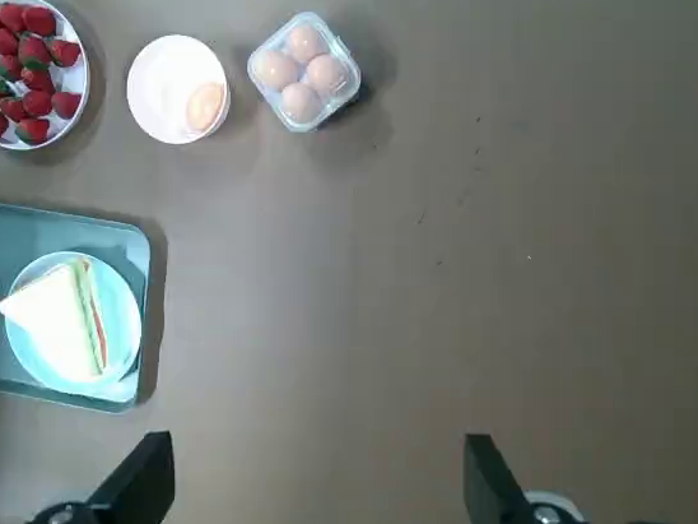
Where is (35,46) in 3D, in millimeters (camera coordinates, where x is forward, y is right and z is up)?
(576, -368, 252)

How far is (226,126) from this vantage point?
595mm

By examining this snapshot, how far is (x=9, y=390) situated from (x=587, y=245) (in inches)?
29.74

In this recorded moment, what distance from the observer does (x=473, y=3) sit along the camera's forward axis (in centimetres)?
54.9

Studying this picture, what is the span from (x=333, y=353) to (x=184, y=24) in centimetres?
43.5

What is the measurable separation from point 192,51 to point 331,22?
0.163m

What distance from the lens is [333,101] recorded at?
54.1 cm

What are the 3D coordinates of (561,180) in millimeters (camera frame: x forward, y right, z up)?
(558, 240, 92)

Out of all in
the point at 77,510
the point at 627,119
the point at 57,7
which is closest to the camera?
the point at 77,510

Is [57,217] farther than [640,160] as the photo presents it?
Yes

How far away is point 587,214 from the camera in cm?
55.8

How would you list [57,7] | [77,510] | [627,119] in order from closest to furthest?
[77,510]
[627,119]
[57,7]

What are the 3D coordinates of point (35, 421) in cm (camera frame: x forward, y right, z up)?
(66.6, -42.9, -21.8)

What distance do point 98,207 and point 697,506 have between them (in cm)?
81.6

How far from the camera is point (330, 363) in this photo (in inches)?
24.05

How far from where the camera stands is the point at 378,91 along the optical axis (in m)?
0.571

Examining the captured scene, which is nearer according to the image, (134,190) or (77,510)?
(77,510)

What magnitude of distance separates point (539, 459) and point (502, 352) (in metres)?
0.141

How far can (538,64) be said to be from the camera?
548 millimetres

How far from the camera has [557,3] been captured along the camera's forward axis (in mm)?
539

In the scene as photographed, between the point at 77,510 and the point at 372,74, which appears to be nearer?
the point at 77,510

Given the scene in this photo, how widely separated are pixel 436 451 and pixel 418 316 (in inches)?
6.78

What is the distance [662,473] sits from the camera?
0.578 m
